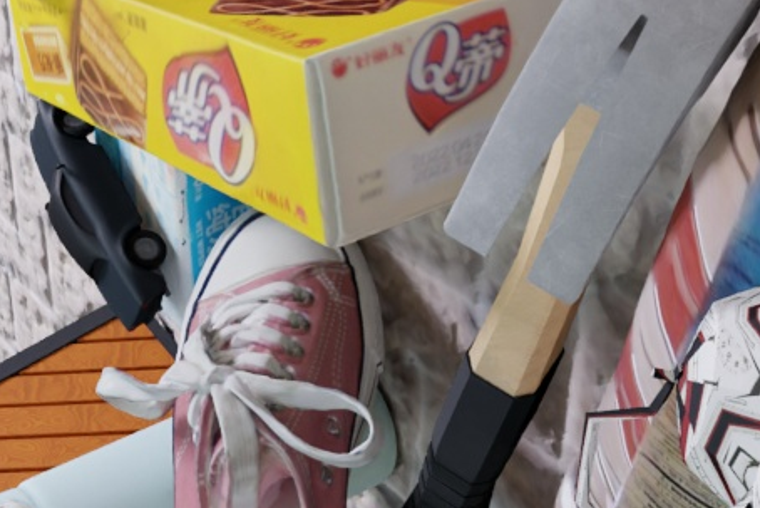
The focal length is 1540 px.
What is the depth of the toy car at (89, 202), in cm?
69.4
